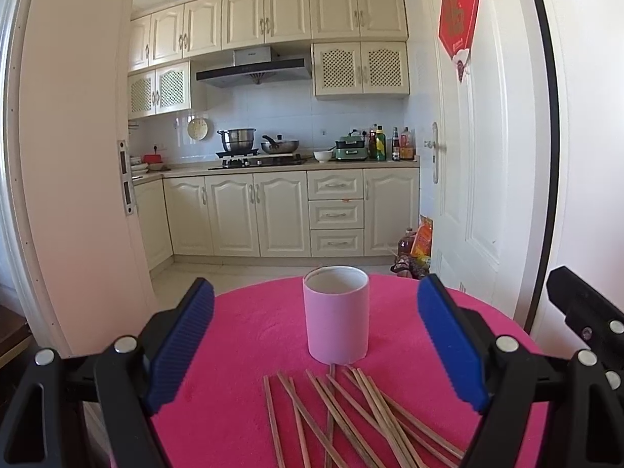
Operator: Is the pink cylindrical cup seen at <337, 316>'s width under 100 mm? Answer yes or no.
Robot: Yes
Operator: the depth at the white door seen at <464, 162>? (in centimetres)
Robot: Approximately 89.2 cm.
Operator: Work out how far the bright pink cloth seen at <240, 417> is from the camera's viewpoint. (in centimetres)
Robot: Roughly 26.2 cm.
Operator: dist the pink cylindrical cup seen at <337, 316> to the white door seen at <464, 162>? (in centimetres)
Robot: 75.2 cm
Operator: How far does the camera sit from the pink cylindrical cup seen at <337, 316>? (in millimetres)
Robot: 337 mm from the camera.
